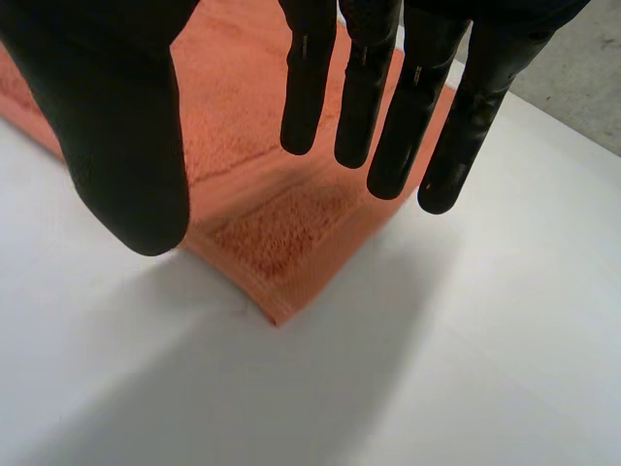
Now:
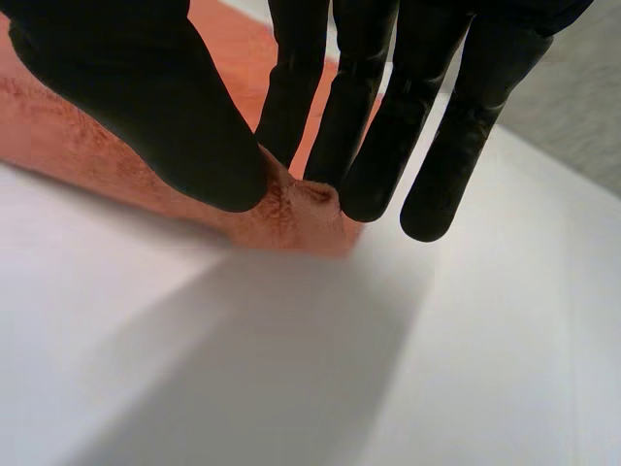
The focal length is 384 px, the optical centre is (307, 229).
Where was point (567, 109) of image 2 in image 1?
out of view
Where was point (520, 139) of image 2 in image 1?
[574, 130]
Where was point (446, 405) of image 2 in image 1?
[505, 374]
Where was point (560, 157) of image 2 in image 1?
[617, 150]
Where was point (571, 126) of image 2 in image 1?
out of view
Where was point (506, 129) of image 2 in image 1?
[558, 120]
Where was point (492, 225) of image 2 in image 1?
[548, 210]
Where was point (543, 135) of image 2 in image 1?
[600, 126]
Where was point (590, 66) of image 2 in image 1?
out of view
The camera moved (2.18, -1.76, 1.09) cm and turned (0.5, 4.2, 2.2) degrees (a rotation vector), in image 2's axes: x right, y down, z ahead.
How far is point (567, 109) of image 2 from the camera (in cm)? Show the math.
Match in image 1: out of view, so can't triangulate
Depth ≈ 53.0 cm
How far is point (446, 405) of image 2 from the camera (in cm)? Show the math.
Match in image 1: (505, 374)
Lens distortion: small
Corrected for the turn = (505, 374) rotated by (-0.5, -4.2, -2.2) degrees = (476, 366)
Shift in y = 366 - 405 = -39 px
Pixels from centre = 366 - 229 = 137 px
Depth = (focal length · move down - pixels from centre · move ahead) / shift = (384 · (-1.76) - 137 · 1.09) / (-39) = (-675.84 - 149.33) / (-39) = -825.17 / (-39) = 21.2 cm
